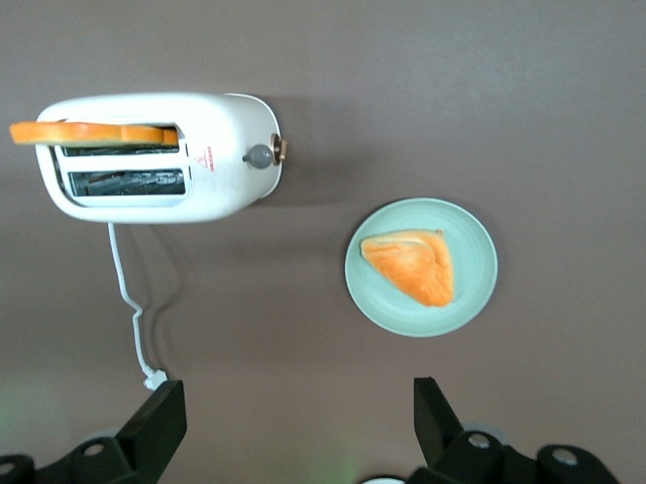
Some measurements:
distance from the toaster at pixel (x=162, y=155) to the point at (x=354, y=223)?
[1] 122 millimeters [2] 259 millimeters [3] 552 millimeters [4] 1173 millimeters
2
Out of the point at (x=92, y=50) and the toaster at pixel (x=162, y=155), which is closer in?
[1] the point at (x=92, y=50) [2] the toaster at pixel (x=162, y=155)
2
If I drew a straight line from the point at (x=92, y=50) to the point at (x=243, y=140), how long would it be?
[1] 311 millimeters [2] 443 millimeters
1
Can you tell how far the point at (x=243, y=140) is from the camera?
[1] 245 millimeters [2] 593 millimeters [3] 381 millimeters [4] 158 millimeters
3
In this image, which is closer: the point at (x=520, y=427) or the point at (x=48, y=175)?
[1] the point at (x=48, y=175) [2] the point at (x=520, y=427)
1
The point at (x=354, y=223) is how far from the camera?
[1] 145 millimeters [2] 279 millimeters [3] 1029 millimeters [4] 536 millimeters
4
